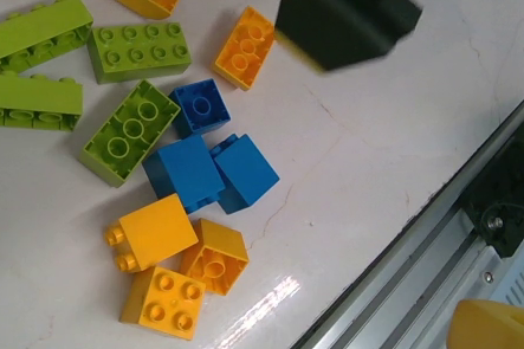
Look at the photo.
Which vertical direction in the frame gets the small blue brick at x=181, y=168 over to the green brick at x=6, y=99?
1: down
2: up
Answer: 2
Moving forward 300 mm, would the gripper's fingertips stop short of the long green lego at x=124, y=141?
1: Yes
2: No
Answer: 2
Is the long green lego at x=124, y=141 to the right of the parallel jaws?
1: No
2: Yes
Answer: 1
Locate the green brick at x=6, y=99 first; is the small blue brick at x=181, y=168 on its left or right side in the image?
1: left
2: right
Answer: 2
Will the fingertips go beyond the green brick at x=6, y=99 if the gripper is pushed forward 300 mm?
1: Yes
2: No
Answer: 1
